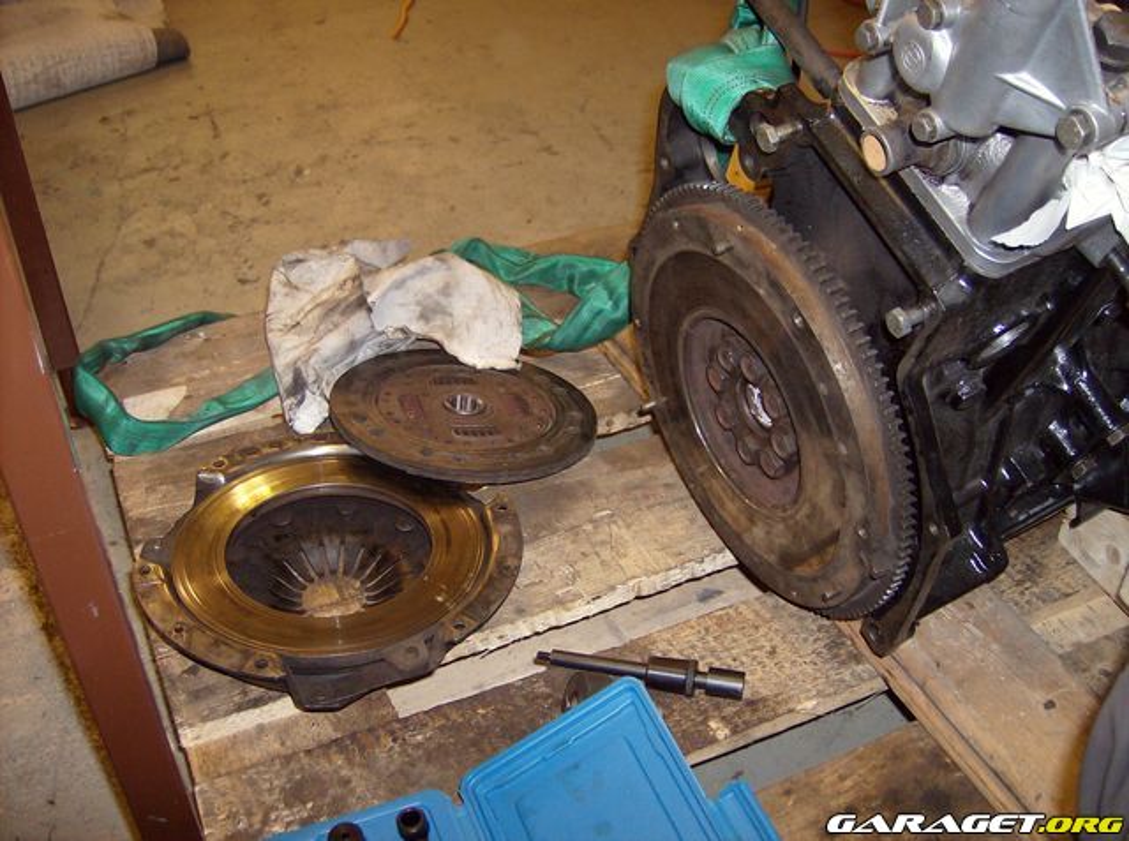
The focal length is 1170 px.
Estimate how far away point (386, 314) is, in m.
0.97
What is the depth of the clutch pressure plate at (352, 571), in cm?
82.2
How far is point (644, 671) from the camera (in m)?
0.75
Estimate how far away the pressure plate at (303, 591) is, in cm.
82.2
